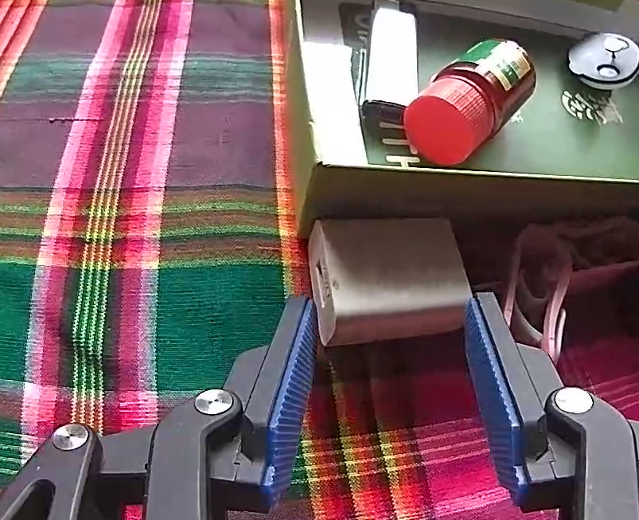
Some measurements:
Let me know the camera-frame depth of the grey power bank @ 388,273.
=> The depth is 5.1 inches.
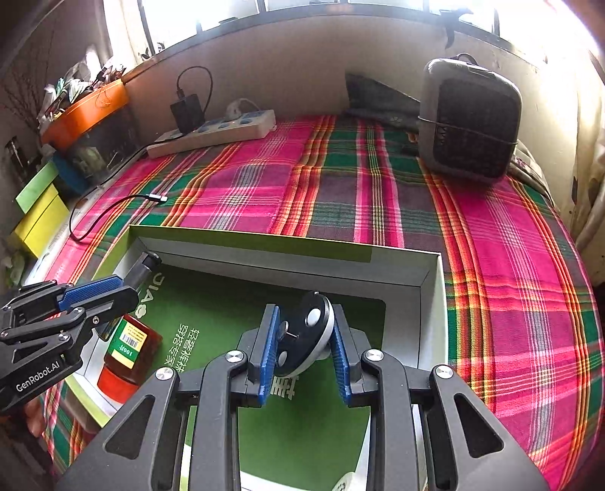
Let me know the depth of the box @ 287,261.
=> The depth is 5.6 inches.
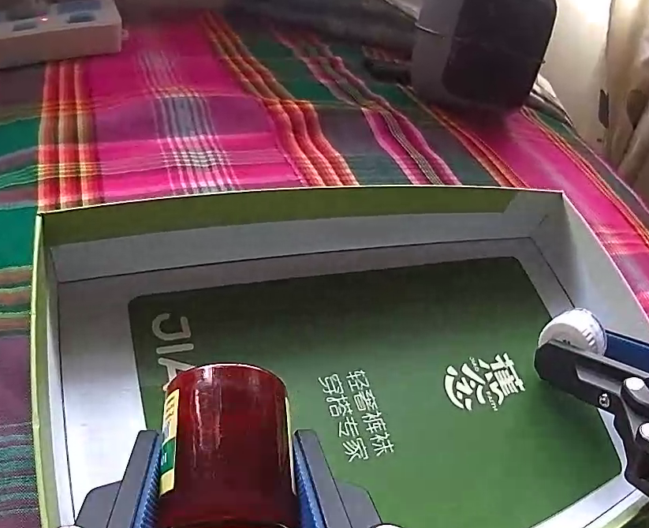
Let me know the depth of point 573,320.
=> The depth is 7.2 inches.
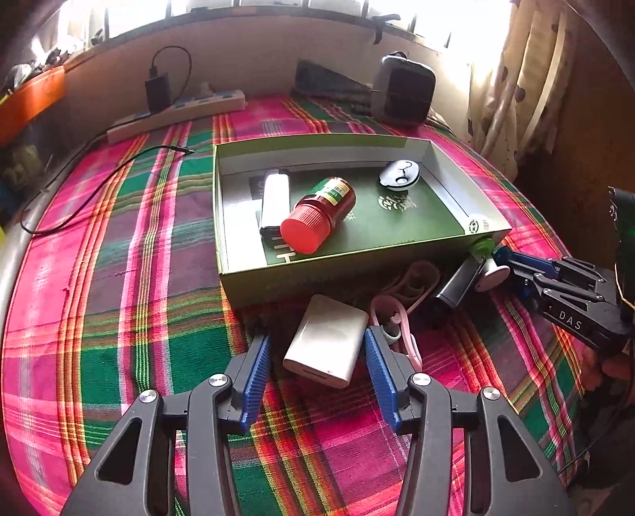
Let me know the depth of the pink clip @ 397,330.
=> The depth is 4.9 inches.
